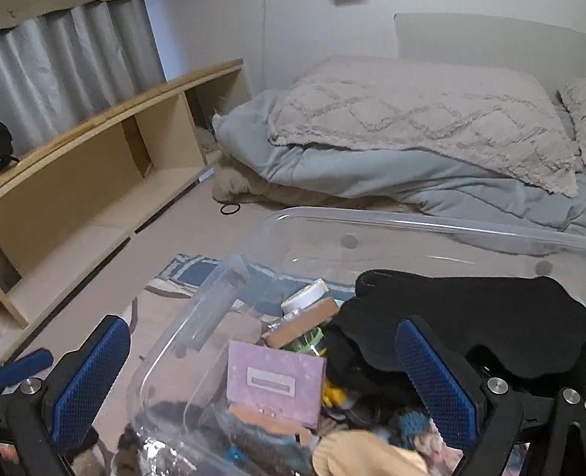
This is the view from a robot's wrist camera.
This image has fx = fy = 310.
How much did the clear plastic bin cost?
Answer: Can't tell from the photo
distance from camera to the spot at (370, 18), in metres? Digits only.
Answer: 0.767
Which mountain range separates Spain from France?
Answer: The Pyrenees separate Spain from France.
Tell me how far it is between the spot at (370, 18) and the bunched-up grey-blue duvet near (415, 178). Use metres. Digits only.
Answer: 0.597
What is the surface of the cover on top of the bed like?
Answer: It has a quilted, textured pattern.
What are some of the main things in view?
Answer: A clear plastic bin of items, a bed, a wooden shelf, a curtain and gripper fingers
